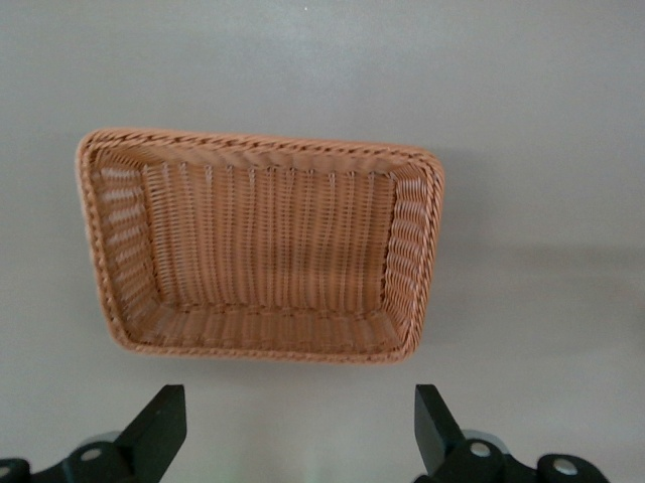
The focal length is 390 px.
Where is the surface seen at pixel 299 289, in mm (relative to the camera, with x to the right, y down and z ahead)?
(-31, 53, 473)

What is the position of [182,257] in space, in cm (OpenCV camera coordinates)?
(-16.5, 1.3, 45.1)

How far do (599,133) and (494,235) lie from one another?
5.98 inches

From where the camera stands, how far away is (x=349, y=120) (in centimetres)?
40.8

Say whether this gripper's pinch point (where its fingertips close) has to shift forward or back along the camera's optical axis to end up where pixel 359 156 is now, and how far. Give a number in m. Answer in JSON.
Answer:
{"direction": "forward", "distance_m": 0.198}

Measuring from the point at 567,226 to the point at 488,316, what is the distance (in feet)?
0.47

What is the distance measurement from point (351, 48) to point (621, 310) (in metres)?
0.47

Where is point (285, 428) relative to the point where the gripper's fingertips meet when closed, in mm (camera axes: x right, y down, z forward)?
(-47, 199, 392)

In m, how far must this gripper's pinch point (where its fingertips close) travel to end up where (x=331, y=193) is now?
0.29

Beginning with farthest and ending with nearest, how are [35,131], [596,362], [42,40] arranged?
[596,362], [35,131], [42,40]

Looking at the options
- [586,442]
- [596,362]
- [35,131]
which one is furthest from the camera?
[586,442]

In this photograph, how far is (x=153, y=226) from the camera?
0.44 metres

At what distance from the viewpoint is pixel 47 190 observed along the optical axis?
42.7 centimetres

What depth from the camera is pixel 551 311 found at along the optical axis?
496 mm

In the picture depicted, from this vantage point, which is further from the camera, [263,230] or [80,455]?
[263,230]

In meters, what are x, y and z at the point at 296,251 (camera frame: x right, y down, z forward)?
(-0.034, 0.006, 0.454)

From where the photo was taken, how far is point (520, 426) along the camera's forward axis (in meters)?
0.56

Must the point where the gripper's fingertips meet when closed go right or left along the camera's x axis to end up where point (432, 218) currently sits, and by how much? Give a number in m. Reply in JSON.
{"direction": "right", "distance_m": 0.116}

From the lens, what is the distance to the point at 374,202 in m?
0.43

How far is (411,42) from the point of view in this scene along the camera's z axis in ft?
1.26

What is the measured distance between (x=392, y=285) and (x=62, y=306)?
15.97 inches

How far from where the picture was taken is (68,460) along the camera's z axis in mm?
102

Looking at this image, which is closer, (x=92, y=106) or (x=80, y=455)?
(x=80, y=455)

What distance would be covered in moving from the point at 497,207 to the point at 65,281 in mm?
518

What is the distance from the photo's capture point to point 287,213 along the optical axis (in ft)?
1.43

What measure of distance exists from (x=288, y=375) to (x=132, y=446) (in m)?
0.43

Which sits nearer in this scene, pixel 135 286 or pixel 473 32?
pixel 473 32
